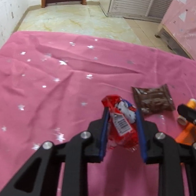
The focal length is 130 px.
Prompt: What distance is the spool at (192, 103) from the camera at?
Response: about 17.2 cm

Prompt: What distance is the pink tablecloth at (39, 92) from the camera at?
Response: about 16.9 cm

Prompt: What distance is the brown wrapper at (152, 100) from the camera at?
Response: about 16.8 cm

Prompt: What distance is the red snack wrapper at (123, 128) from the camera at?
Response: about 10.6 cm

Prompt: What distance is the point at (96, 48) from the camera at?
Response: about 22.5 cm

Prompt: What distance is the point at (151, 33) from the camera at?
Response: about 171.1 cm

